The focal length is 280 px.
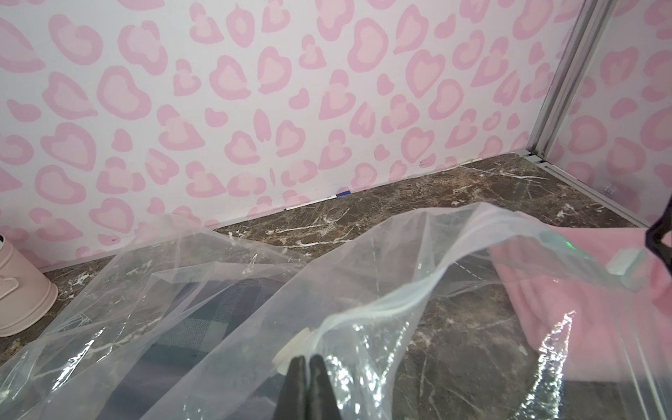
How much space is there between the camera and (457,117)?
23.58 inches

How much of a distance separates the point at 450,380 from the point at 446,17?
50.2cm

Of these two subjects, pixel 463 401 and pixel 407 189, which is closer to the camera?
pixel 463 401

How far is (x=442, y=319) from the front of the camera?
37.5 cm

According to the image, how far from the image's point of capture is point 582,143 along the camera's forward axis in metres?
0.627

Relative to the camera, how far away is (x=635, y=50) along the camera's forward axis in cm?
52.2

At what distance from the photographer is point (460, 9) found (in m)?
0.484

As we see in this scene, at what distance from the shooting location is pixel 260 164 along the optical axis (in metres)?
0.521

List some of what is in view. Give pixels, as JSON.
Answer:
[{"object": "bag film", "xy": [372, 266]}]

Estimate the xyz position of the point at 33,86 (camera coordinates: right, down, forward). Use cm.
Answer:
(-42.4, -16.3, 35.1)

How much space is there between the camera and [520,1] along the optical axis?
0.505m

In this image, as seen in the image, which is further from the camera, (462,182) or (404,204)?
(462,182)

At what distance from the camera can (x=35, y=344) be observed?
353 mm

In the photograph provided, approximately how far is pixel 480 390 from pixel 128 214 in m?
0.598

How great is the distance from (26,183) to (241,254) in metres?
0.368

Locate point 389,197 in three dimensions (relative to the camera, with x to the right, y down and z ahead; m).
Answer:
(0.101, -0.022, 0.565)

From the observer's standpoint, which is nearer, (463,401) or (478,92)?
(463,401)

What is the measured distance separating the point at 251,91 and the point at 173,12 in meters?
0.139
